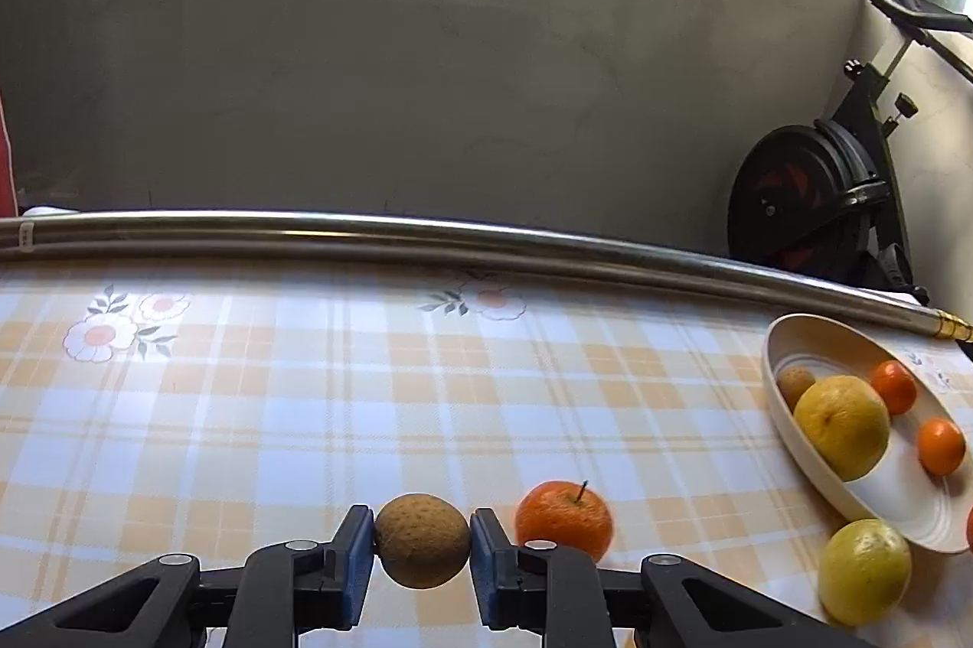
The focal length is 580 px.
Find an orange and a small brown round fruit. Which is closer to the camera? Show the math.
Orange: at (571, 515), depth: about 18.6 cm
Small brown round fruit: at (422, 538), depth: about 12.7 cm
Comparison: 12.7 < 18.6
Closer: small brown round fruit
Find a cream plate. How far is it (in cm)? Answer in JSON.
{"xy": [813, 342], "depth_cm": 32.6}
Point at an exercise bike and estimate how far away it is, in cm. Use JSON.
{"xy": [813, 193], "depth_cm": 100.5}
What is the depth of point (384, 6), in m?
1.013
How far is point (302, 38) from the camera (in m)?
1.043
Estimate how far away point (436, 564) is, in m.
0.127
